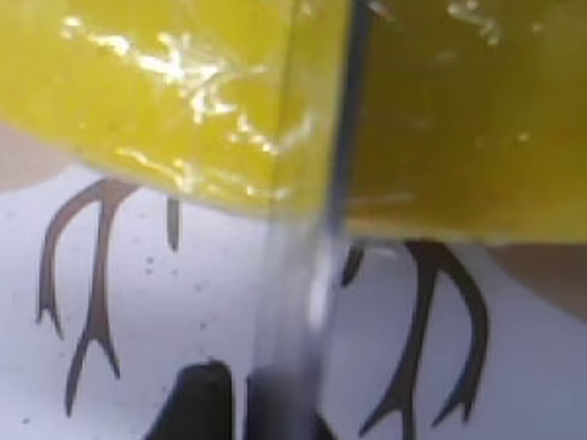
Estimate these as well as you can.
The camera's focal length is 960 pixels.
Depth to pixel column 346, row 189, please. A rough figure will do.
approx. 11 cm
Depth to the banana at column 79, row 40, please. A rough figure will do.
approx. 11 cm
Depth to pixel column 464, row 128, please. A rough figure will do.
approx. 10 cm
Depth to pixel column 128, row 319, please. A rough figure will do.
approx. 15 cm
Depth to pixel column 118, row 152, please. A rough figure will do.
approx. 11 cm
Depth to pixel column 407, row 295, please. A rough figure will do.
approx. 14 cm
